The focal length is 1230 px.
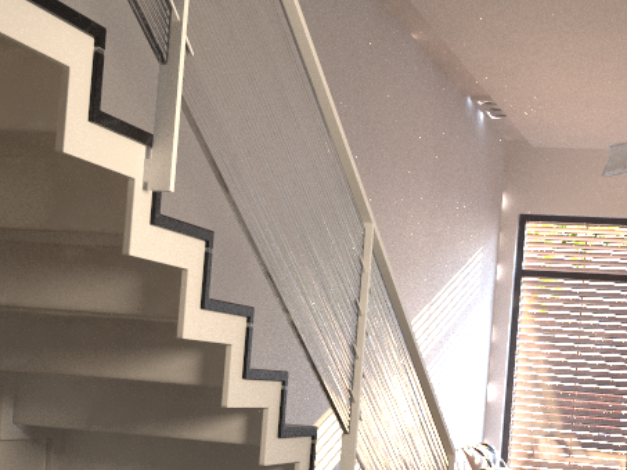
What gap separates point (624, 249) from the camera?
10.5 meters

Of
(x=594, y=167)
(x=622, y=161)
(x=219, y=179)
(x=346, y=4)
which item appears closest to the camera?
(x=622, y=161)

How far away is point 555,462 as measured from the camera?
34.4ft

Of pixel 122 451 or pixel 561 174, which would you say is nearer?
pixel 122 451

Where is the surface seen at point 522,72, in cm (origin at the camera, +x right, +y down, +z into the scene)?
(136, -106, 806)

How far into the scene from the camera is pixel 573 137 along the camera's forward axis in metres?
9.88

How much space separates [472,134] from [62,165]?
697cm

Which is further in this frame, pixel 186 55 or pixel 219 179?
pixel 219 179

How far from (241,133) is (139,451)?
1364mm

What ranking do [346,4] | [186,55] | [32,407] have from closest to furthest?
1. [186,55]
2. [32,407]
3. [346,4]

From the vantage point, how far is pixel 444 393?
9.17m

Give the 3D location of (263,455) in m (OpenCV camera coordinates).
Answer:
(-0.15, 0.64, 3.55)

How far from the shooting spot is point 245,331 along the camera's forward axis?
3.39 metres

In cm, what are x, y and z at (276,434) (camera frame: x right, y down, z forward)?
(-11, 59, 362)

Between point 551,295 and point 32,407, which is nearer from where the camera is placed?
point 32,407

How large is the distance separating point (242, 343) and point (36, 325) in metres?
0.63

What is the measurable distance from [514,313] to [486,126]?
174 centimetres

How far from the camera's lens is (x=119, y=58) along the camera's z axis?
4538mm

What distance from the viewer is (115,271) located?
10.4ft

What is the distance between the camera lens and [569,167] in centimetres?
1064

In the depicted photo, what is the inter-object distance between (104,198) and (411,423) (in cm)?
227

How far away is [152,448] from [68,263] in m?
1.04

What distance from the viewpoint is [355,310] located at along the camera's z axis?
4.10 m
